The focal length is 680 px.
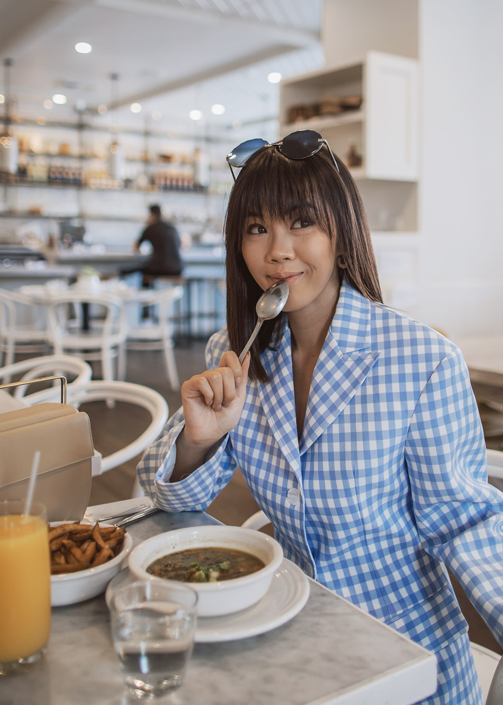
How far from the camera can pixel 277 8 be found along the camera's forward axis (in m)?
6.22

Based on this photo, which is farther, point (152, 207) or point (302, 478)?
point (152, 207)

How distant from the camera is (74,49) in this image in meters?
7.83

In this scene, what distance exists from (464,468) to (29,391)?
5.89 m

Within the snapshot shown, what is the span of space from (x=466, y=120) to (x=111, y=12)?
3.67 meters

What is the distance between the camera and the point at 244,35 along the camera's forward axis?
7033 millimetres

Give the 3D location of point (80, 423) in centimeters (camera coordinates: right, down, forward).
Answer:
(-25, 10, 101)

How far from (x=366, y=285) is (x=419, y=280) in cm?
351

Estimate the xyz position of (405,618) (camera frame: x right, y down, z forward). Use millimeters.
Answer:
(235, 403, 1028)

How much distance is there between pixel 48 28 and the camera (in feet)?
22.5

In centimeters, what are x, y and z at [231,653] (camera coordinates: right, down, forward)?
(-2, 30, 69)

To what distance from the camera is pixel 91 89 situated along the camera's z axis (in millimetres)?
9802

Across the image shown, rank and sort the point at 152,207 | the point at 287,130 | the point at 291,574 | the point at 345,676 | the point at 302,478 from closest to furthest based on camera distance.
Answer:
the point at 345,676 → the point at 291,574 → the point at 302,478 → the point at 287,130 → the point at 152,207

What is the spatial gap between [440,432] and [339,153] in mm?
4232

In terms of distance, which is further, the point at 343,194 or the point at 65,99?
the point at 65,99

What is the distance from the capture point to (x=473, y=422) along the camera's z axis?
3.34 feet

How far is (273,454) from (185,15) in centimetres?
621

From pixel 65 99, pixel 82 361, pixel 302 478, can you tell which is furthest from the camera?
pixel 65 99

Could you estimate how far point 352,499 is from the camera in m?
1.02

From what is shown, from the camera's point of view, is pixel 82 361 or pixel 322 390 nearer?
pixel 322 390

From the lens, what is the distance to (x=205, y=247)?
415 inches

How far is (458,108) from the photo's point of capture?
4.61 meters

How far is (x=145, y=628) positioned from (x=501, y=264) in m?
4.92
